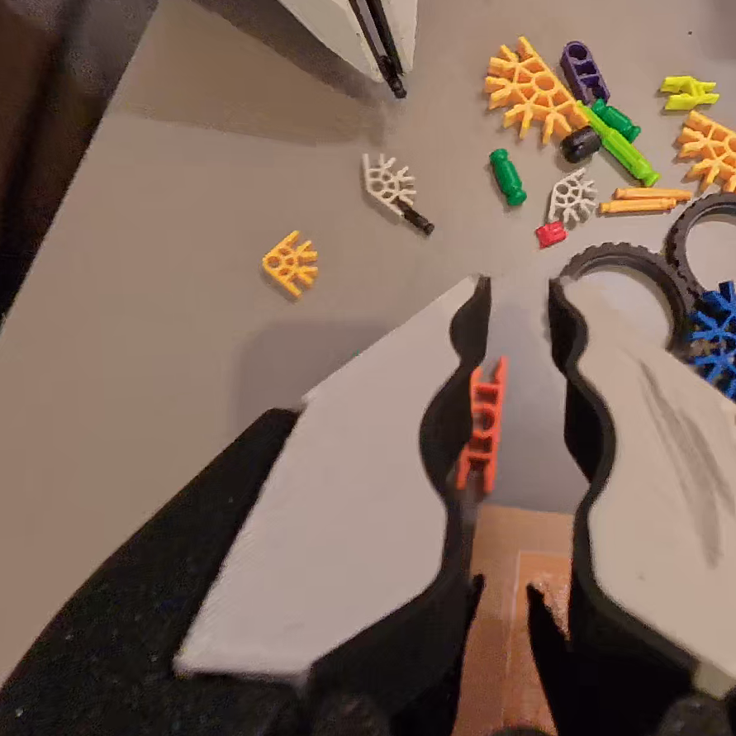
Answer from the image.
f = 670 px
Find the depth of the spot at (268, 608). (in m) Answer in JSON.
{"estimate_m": 0.073}
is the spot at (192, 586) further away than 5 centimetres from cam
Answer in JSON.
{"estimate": true}
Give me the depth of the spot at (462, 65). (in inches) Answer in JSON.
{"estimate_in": 8.6}
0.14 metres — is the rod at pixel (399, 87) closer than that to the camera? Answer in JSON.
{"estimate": false}
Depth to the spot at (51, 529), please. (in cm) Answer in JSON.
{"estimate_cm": 18.3}
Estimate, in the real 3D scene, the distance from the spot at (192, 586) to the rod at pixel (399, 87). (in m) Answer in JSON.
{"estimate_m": 0.163}
